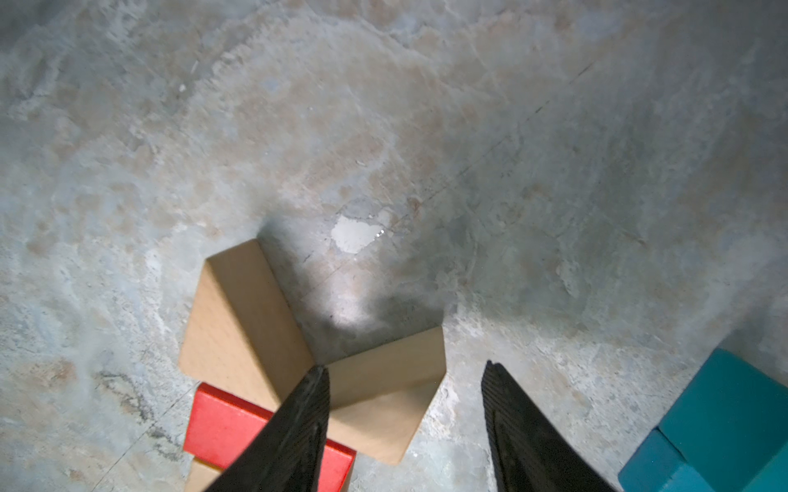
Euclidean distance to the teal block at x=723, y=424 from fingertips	11.9 cm
